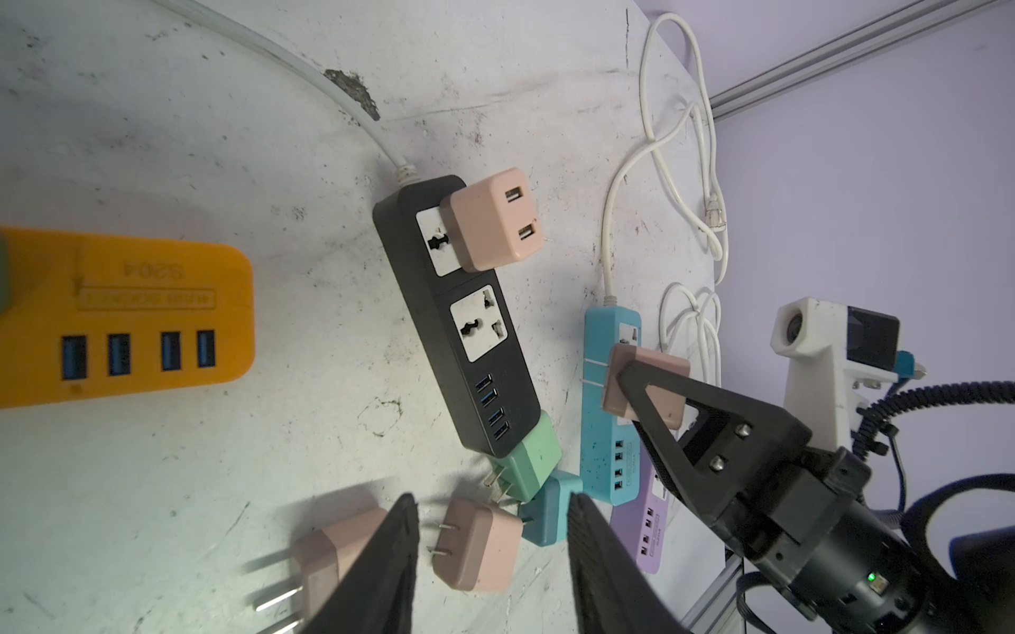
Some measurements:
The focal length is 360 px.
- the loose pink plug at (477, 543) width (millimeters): 51
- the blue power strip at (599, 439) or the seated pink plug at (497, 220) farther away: blue power strip
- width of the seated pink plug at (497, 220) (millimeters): 48
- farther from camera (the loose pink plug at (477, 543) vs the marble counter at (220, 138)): loose pink plug
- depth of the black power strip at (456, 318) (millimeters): 203
